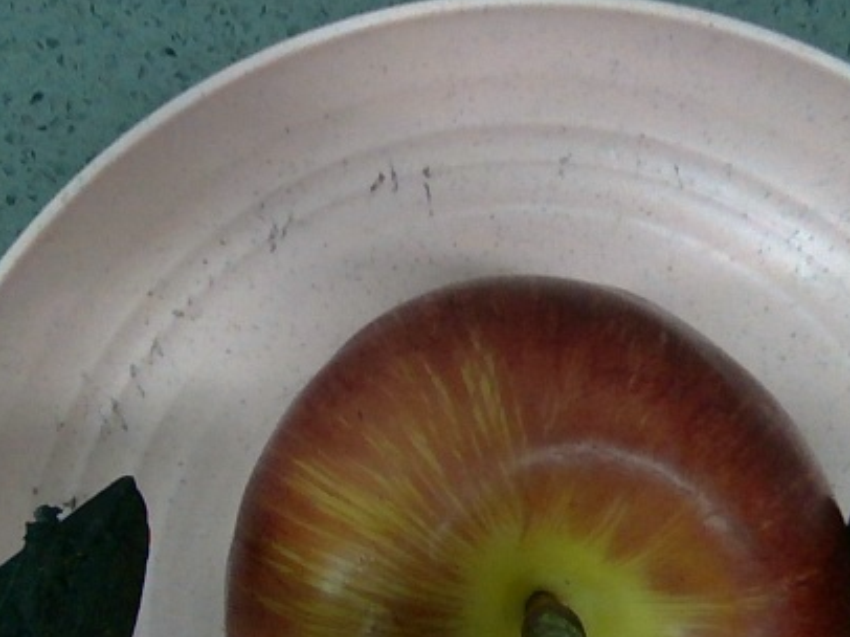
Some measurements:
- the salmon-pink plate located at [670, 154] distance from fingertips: 9.0 cm.
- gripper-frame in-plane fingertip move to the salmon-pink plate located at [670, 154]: 3.9 cm to the right, then 2.1 cm up.
